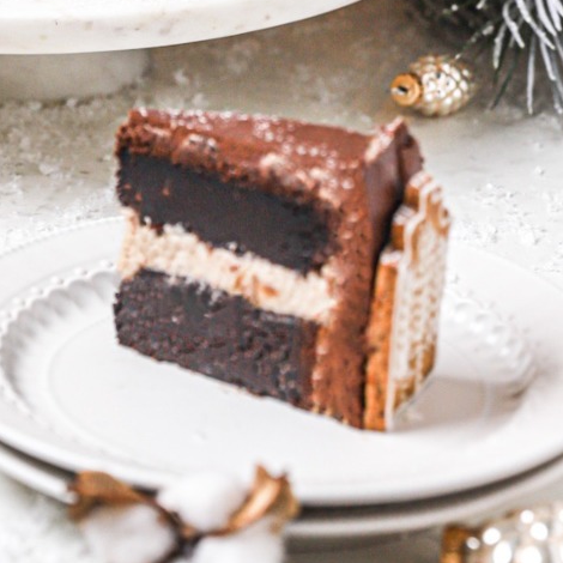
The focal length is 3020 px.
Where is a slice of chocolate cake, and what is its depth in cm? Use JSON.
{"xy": [283, 256], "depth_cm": 79.1}
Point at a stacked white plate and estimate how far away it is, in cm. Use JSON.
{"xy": [180, 424], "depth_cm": 78.9}
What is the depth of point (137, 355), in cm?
82.0
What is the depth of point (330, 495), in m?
0.739
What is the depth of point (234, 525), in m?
0.729
